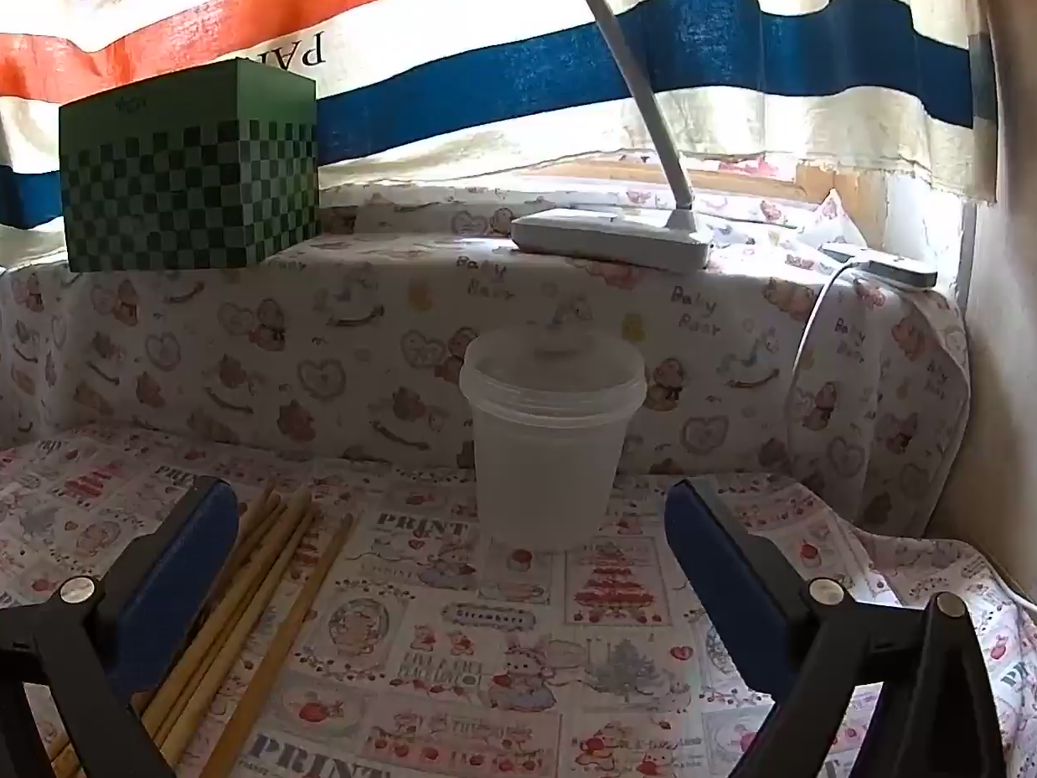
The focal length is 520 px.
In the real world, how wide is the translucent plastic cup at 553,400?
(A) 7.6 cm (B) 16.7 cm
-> (A) 7.6 cm
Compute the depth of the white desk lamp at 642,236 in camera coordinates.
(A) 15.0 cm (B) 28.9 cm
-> (B) 28.9 cm
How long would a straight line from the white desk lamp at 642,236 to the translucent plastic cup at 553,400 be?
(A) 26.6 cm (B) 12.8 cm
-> (B) 12.8 cm
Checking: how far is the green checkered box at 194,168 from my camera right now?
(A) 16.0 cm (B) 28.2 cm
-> (B) 28.2 cm
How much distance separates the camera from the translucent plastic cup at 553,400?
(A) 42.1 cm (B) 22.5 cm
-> (B) 22.5 cm
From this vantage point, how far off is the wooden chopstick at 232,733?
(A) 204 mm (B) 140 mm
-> (B) 140 mm
